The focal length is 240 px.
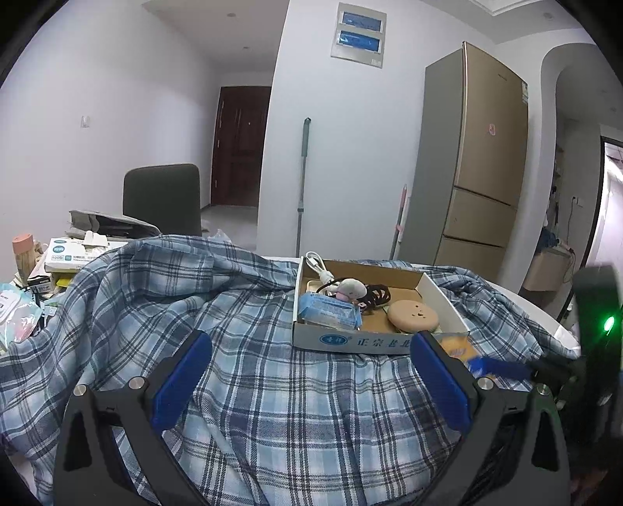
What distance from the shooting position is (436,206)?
111.5cm

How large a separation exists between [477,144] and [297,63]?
3.604ft

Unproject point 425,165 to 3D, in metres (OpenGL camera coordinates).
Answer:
(0.680, 0.581, -1.222)

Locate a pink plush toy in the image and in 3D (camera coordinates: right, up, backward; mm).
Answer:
(352,287), at (54, -32, -309)

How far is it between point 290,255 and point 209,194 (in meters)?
3.029

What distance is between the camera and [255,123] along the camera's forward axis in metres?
3.377

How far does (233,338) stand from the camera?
273mm

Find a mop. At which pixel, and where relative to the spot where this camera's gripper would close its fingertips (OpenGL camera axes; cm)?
(301,187), offset (-5.6, 48.6, -124.1)

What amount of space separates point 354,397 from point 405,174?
1.471 m

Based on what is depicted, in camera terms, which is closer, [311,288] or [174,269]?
[174,269]

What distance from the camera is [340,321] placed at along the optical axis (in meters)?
0.297

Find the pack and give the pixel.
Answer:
(455,346)

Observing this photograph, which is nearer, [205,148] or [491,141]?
[491,141]

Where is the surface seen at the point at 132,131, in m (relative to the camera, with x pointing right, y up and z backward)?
(-1.546, 1.133, -1.392)

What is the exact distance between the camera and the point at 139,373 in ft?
0.595

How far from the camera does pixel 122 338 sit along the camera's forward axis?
20.2 centimetres

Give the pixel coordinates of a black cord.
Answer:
(375, 291)

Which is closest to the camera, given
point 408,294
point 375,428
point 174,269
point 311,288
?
point 375,428

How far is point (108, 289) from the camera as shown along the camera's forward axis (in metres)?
0.192

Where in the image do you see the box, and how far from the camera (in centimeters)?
(351, 342), 26.5 centimeters

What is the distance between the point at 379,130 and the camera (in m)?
1.261

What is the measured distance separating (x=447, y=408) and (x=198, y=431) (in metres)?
0.192

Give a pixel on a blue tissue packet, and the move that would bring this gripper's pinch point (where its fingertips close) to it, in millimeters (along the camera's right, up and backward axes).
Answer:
(329,308), offset (24, -23, -169)
